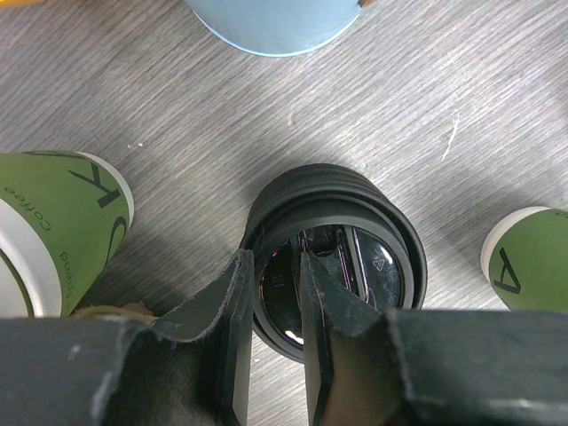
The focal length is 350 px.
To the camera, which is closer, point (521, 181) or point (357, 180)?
point (357, 180)

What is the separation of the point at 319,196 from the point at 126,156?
0.121 m

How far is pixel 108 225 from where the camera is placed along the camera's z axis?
16.2cm

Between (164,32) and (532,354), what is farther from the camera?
(164,32)

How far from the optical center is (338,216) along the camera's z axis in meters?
0.132

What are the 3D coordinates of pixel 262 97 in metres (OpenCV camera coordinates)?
(-0.012, -0.064, 0.188)

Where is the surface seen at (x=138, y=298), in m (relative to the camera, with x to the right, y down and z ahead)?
(-0.096, 0.055, 0.226)

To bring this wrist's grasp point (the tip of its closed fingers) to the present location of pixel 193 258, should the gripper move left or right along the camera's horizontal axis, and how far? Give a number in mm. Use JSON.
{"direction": "left", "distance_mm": 54}

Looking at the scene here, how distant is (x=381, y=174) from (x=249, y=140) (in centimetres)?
7.8

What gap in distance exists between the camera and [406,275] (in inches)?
5.64

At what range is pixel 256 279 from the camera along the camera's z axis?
0.470 feet

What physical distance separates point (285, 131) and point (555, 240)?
0.482 feet

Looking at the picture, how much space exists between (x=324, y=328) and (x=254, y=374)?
199 millimetres

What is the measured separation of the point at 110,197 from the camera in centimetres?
17.2

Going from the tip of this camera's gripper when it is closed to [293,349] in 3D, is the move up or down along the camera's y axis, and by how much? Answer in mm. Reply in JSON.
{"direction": "down", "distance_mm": 42}

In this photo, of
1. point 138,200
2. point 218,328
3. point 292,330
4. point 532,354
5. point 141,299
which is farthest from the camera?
point 141,299

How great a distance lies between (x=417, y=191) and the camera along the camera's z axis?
0.206m

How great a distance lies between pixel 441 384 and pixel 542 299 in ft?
0.550

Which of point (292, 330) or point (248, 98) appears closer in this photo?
point (292, 330)

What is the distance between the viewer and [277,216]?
0.481 feet

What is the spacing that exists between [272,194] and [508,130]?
14.2 cm

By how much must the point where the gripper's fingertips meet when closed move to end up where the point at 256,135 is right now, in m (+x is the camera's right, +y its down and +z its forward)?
(-0.012, -0.063, 0.045)

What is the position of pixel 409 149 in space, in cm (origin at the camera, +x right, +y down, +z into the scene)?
(7.1, -3.7, 19.9)

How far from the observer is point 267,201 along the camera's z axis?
0.157 metres

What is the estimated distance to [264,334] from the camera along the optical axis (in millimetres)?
156

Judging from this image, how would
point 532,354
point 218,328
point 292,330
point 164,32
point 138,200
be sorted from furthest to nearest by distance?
point 138,200
point 164,32
point 292,330
point 218,328
point 532,354

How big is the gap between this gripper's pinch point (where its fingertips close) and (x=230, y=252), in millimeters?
75
